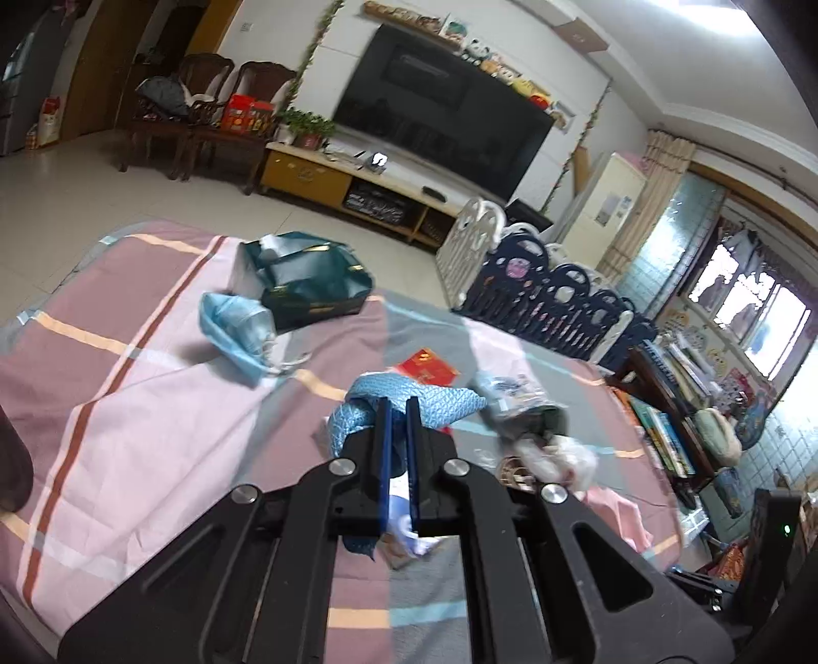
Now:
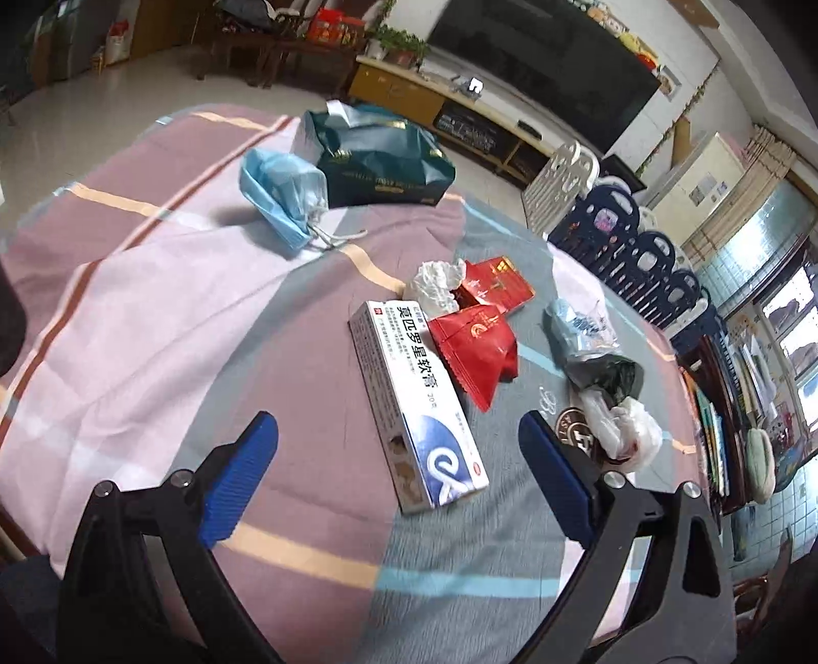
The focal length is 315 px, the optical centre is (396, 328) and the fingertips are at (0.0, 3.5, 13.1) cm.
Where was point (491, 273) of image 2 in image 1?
[417, 366]
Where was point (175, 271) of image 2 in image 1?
[162, 412]
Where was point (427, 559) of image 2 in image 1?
[422, 597]
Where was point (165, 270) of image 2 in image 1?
[153, 412]
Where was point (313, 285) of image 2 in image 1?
[279, 411]
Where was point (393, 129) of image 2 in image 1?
[317, 254]
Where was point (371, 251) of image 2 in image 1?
[317, 371]
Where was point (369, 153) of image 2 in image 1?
[302, 282]
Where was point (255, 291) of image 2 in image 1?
[237, 424]
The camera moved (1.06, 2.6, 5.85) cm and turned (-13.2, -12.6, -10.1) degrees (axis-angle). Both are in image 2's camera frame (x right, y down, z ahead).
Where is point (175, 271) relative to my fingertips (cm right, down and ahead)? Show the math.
In image 1: (162, 412)
Lens distortion: too large to triangulate
Depth: about 17.4 cm
Right of the camera: about -15.1 cm
Down from the camera: about -3.8 cm
Offset = (right, down, depth) - fingertips = (-15.1, -3.8, 17.4) - (0.0, 3.5, 13.1) = (-15.1, -7.3, 4.3) cm
Between the fingers? no
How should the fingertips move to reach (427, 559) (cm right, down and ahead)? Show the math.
In image 1: (422, 597)
Lens distortion: too large to triangulate
Depth: about 14.2 cm
Right of the camera: about 1.8 cm
Down from the camera: about 13.1 cm
Offset = (right, down, depth) - fingertips = (1.8, 13.1, 14.2) - (0.0, 3.5, 13.1) = (1.8, 9.6, 1.1) cm
Between the fingers? no
